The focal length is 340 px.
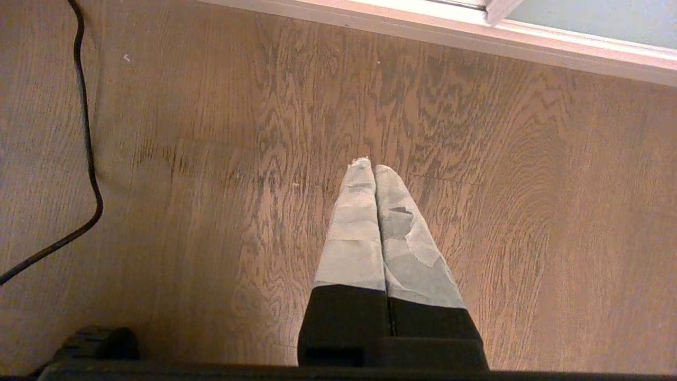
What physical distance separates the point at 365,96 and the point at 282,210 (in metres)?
0.237

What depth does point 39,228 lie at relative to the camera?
56.8 cm

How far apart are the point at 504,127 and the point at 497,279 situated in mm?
268

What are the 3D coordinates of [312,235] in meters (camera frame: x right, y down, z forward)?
(-0.048, 0.075, 0.584)

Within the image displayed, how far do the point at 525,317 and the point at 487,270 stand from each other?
0.118 m

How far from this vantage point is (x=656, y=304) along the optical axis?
0.629 m

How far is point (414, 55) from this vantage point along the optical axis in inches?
22.29

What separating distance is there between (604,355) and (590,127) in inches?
16.74

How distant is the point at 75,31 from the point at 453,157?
2.170 ft

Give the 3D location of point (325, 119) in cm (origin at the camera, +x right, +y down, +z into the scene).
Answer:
(-2.5, -12.2, 56.9)

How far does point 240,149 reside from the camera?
57.0 cm

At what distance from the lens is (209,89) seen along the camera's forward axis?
0.562 metres

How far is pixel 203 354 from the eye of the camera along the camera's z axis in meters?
0.590

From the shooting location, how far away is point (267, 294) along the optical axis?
0.589 meters

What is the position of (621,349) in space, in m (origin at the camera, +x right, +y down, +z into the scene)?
(0.528, 0.296, 0.632)

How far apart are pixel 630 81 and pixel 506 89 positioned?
228 millimetres

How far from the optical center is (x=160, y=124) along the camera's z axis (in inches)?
22.19

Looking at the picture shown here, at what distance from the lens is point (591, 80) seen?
1.916 ft
